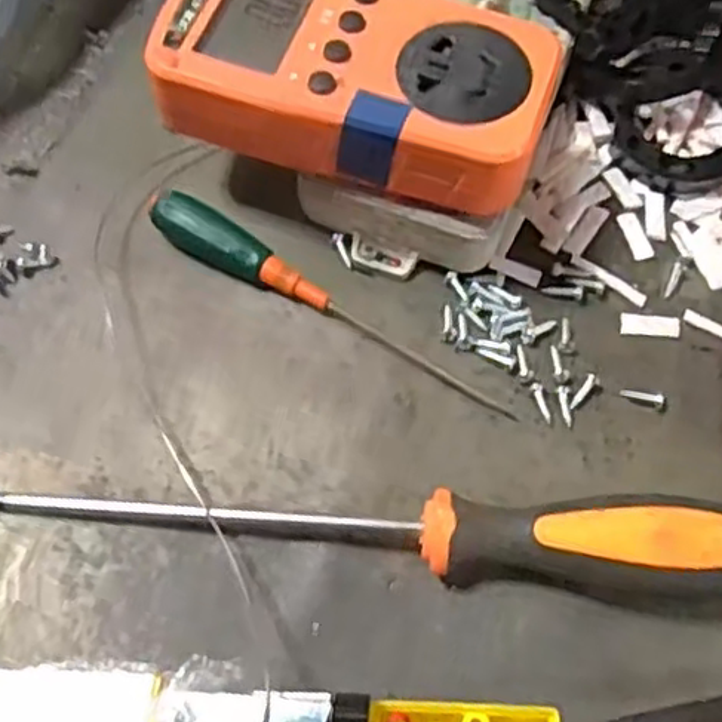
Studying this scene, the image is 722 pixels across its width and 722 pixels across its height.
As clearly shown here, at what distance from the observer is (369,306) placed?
1.017 ft

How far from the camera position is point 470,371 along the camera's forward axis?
29.9 cm

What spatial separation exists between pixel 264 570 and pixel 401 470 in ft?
0.18

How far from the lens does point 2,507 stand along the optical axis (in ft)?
0.90

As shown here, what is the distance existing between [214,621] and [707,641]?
5.94 inches

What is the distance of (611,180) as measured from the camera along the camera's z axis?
335 mm

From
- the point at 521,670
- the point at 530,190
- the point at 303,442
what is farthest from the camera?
the point at 530,190

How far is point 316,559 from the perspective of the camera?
0.896ft

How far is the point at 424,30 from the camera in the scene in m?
0.28

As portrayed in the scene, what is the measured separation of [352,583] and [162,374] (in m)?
0.10

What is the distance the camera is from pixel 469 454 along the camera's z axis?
0.29 m

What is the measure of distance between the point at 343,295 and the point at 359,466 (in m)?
0.06

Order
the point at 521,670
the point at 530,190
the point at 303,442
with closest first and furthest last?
the point at 521,670, the point at 303,442, the point at 530,190

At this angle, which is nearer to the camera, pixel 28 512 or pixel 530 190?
pixel 28 512

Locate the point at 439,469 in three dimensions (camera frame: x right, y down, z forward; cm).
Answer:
(2.6, 3.6, 28.6)

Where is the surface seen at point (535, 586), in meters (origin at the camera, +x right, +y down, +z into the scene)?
(0.055, 0.071, 0.272)

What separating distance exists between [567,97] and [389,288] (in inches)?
4.51

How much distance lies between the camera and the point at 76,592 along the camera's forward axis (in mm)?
264

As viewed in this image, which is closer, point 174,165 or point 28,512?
point 28,512

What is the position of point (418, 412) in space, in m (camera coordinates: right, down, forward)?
(0.020, 0.018, 0.294)

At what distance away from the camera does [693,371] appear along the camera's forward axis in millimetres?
304

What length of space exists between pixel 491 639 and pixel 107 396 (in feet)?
0.49

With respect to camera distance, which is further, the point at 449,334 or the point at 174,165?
the point at 174,165
